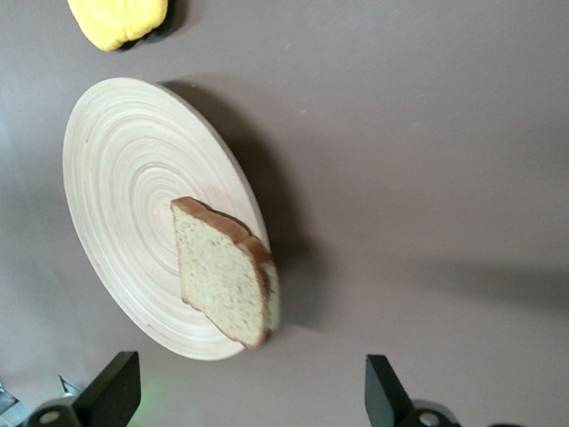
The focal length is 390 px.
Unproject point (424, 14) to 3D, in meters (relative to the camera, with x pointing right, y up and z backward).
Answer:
(0.082, 0.117, -0.227)

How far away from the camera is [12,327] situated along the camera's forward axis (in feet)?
3.041

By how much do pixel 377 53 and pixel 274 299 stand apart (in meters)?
0.187

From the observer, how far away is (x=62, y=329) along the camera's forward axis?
73.8 cm

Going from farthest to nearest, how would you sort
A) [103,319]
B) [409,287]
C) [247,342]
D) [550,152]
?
[103,319], [247,342], [409,287], [550,152]

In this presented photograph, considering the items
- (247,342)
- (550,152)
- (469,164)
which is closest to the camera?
(550,152)

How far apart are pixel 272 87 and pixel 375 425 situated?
0.245 m

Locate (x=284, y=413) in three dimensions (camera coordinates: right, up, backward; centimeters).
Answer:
(-0.1, -23.0, -43.3)

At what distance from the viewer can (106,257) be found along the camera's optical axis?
1.527ft

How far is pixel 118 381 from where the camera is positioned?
0.419 ft

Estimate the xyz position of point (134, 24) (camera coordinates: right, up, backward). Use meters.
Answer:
(-0.128, 0.162, -0.328)

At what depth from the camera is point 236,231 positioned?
306 mm

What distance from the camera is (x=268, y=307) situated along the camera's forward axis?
11.44 inches

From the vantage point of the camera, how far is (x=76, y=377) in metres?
0.794

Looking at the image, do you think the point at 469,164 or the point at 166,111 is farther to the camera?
the point at 166,111

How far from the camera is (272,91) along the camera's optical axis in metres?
0.302

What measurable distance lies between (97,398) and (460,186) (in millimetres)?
229

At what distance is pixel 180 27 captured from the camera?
0.330m

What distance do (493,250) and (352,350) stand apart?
157 millimetres

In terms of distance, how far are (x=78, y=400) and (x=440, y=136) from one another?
233 mm

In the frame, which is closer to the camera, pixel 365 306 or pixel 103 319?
pixel 365 306

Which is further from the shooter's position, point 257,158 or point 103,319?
point 103,319

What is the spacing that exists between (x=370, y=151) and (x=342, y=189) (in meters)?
0.038
